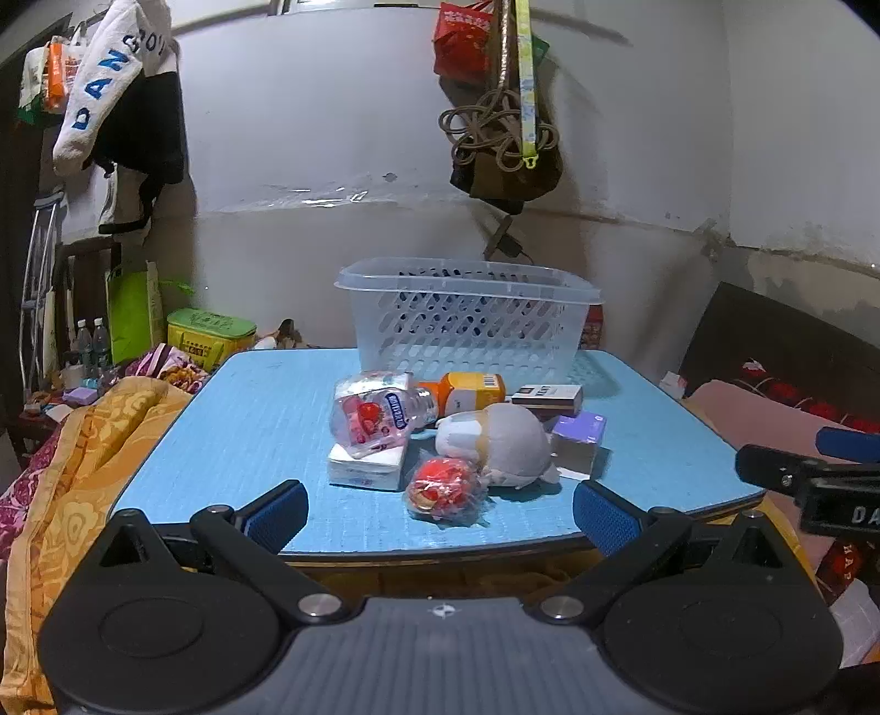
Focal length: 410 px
1. Which is further into the scene, the perforated basket located at (x=468, y=324) or the wrapped red ball located at (x=443, y=489)?
perforated basket
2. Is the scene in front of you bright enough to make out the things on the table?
Yes, it's adequately lit
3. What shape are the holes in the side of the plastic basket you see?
Slanted ovals
4. Which of the grey plush located at (x=501, y=442) or the item located at (x=476, y=390) is the shorter distance from the camera?
grey plush
5. Width of the wrapped red ball located at (x=443, y=489) please. I need it in inches. Number only.
2.0
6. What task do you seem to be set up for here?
Probably putting the tabletop items into the basket
